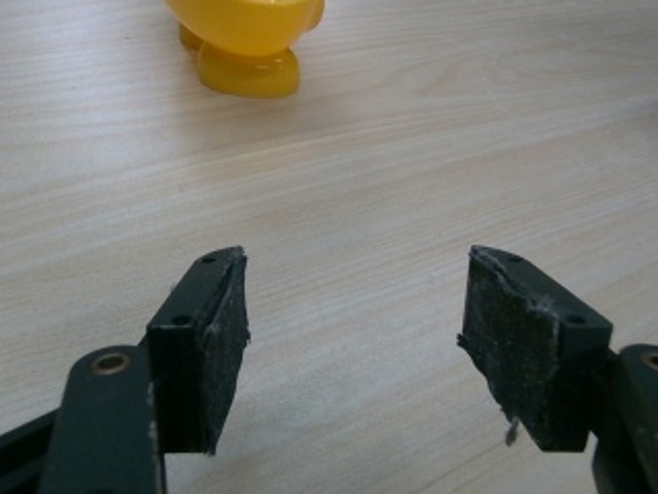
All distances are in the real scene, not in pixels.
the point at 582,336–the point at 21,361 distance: 0.139 m
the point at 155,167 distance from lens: 0.181 m
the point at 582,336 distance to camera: 0.069 m
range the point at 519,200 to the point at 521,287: 0.142 m
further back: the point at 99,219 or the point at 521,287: the point at 99,219
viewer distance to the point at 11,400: 0.118 m
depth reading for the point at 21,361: 0.124 m
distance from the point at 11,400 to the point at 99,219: 0.067 m
